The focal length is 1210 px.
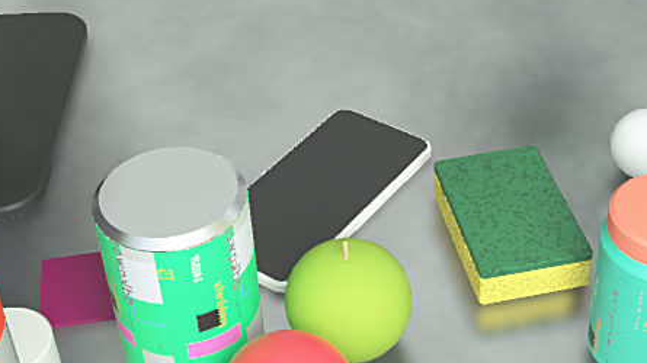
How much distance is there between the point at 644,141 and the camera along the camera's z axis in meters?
0.70

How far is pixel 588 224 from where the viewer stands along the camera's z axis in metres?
0.70

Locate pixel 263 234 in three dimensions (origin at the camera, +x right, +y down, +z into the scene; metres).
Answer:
(-0.034, 0.030, 0.697)

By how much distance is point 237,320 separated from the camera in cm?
59.6

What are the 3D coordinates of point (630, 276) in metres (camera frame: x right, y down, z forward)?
(0.142, 0.044, 0.562)

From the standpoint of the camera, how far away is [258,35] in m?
0.87

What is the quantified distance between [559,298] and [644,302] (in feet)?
0.31

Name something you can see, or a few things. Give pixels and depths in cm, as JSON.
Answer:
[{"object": "can", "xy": [179, 266], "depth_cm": 55.5}]

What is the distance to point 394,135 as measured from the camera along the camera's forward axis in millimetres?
760

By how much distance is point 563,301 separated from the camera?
2.153 ft

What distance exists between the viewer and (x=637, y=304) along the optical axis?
1.868 feet

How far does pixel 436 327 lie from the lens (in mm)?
647
